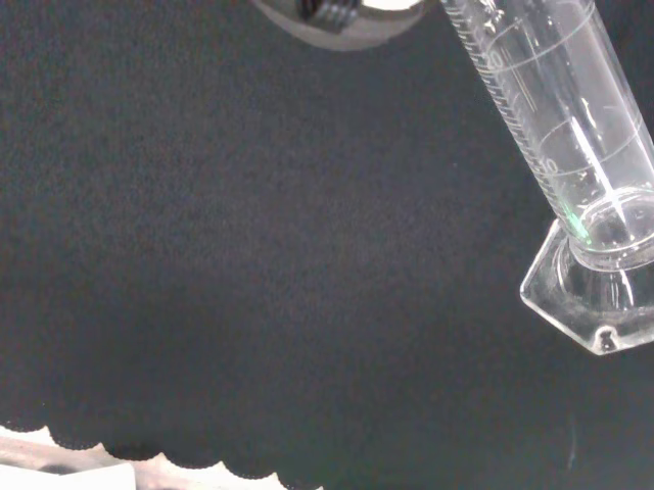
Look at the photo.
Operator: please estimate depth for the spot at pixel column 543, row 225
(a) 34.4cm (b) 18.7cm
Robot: a
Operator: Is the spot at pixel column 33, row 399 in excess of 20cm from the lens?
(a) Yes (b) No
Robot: a
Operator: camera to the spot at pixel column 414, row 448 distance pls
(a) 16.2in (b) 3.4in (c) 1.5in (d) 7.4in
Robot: a
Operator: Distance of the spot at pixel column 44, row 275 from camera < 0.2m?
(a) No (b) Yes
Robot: a
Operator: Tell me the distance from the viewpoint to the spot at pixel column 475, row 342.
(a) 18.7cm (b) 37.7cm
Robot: b
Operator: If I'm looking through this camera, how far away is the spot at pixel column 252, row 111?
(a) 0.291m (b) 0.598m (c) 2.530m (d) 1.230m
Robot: a
